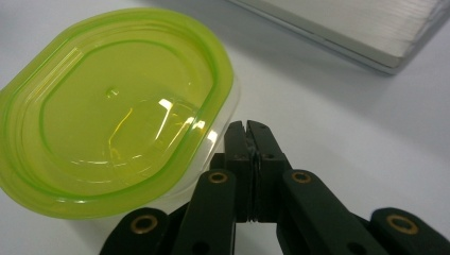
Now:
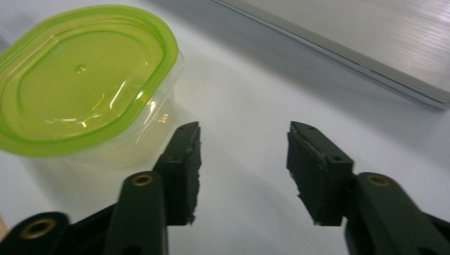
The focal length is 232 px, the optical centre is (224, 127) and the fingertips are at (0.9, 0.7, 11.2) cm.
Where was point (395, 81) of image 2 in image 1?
[347, 48]
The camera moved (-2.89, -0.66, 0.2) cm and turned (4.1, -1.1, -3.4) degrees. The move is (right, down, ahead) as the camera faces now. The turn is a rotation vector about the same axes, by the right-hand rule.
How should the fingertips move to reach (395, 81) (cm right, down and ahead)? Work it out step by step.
Match in image 1: (347, 48)
Lens distortion: small
Corrected for the turn = (347, 48) rotated by (-4.1, 1.1, 3.4) degrees = (354, 73)
Disparity in x = 354 - 395 = -41 px
Pixels from centre = 354 - 224 = 130 px
Depth = (focal length * move right - pixels from centre * move ahead) / disparity = (232 * (-2.89) - 130 * 0.2) / (-41) = (-670.48 - 26) / (-41) = -696.48 / (-41) = 17.0 cm
Right of the camera: about 12.7 cm
Down from the camera: about -3.4 cm
From the fingertips = (right, down, depth) - fingertips = (12.7, -3.4, 17.0) - (0.9, 0.7, 11.2) = (11.8, -4.1, 5.8) cm
Would the fingertips close on that exact spot? no
